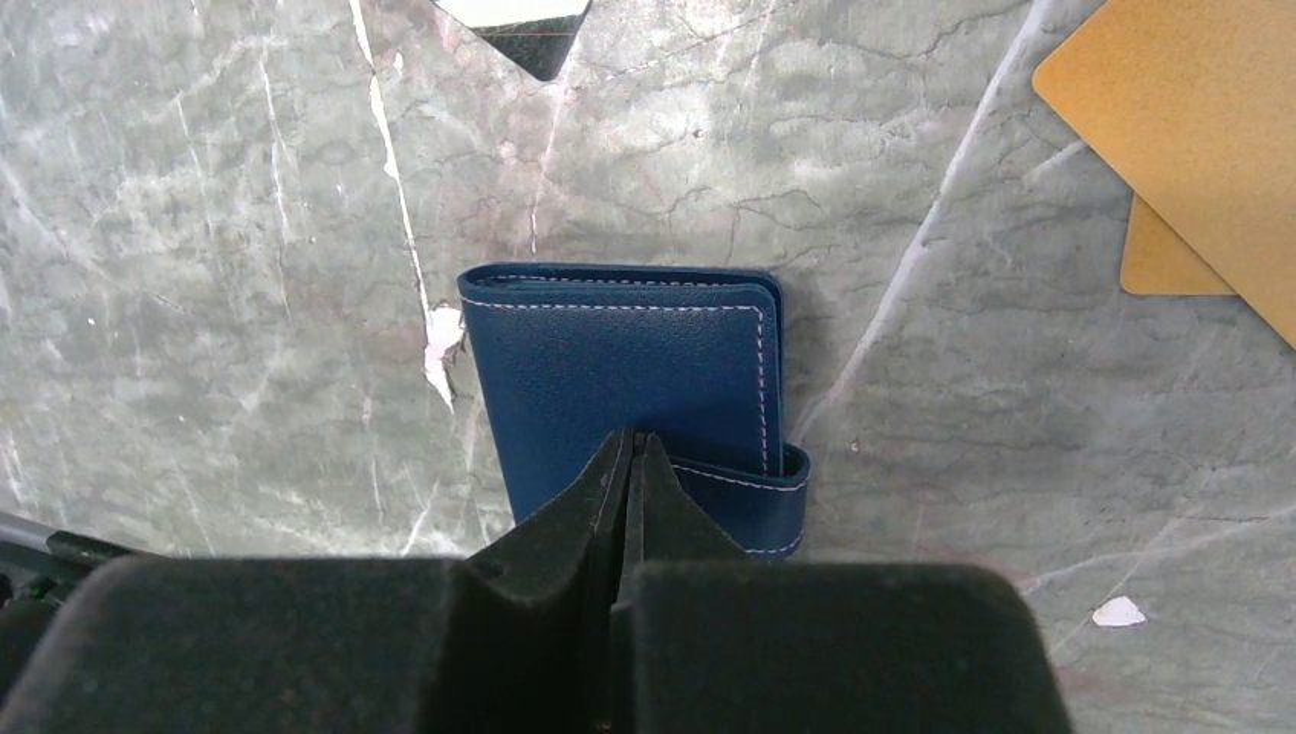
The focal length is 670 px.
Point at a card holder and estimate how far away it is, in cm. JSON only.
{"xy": [618, 381], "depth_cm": 14.1}
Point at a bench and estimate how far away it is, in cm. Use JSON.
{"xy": [200, 230], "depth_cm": 19.3}
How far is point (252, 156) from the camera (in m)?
0.17
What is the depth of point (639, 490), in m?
0.11
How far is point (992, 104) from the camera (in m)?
0.11
